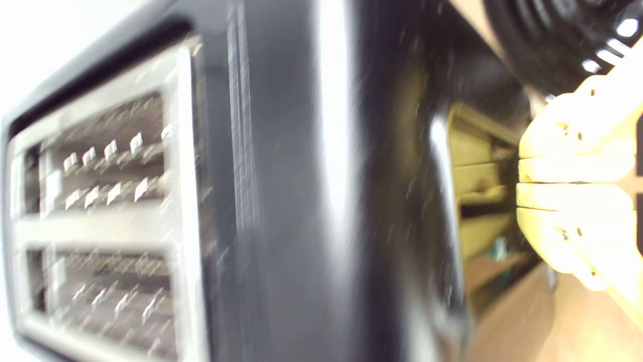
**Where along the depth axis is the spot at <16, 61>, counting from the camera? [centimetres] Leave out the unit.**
47.5

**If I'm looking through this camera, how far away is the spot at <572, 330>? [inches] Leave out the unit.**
12.8

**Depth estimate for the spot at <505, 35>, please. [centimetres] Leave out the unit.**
33.8

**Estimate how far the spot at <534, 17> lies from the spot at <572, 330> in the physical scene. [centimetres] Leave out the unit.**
27.4

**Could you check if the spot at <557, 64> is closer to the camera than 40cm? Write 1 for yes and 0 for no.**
1

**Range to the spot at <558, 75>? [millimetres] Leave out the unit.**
316

